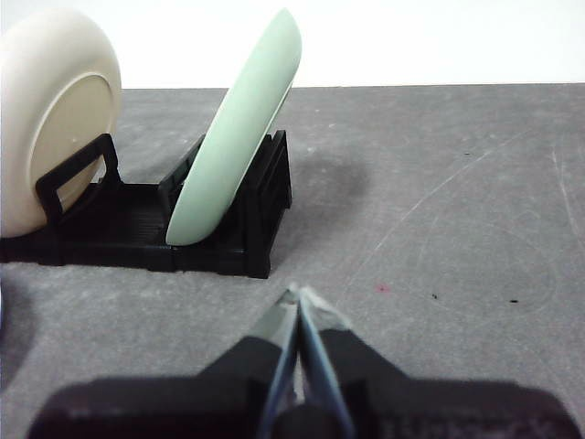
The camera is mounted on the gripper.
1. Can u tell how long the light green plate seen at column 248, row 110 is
6.7 in
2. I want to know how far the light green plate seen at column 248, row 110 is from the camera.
9.4 in
